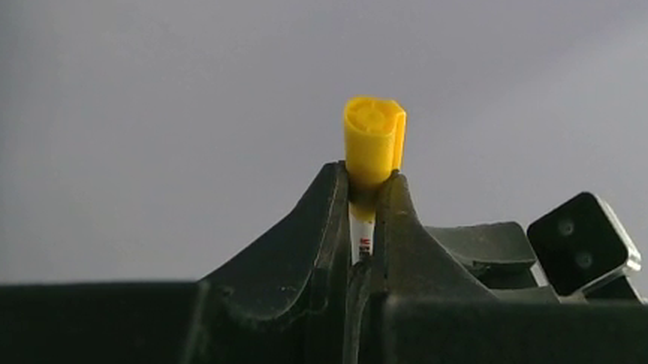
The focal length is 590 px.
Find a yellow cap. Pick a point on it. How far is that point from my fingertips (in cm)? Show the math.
Where the fingertips would meet: pixel (358, 187), depth ≈ 14.9 cm
Yellow cap: pixel (374, 122), depth ≈ 12.7 cm
Ahead = object depth - fingertip depth = 12.7 - 14.9 = -2.2 cm
Right of the fingertips ≈ 0.4 cm
Down from the fingertips ≈ -1.7 cm
Distance = √(ahead² + right² + down²) = √((-2.2)² + 0.4² + (-1.7)²) = 2.8 cm
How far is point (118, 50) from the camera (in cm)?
72.6
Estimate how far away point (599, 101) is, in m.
0.721
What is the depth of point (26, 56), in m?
0.719
